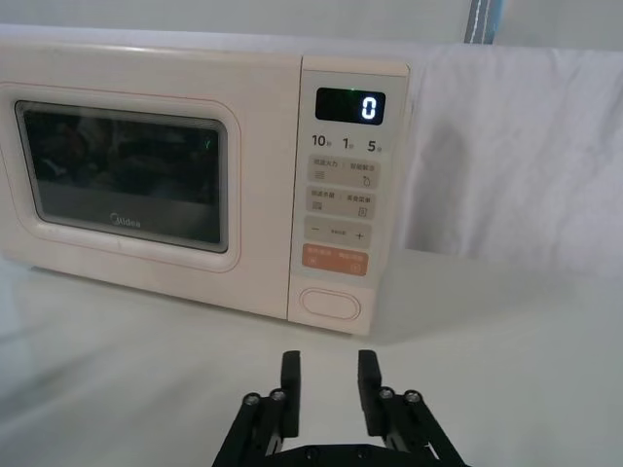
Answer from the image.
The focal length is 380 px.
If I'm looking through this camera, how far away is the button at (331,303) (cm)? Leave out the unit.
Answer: 35.9
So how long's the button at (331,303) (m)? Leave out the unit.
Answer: 0.057
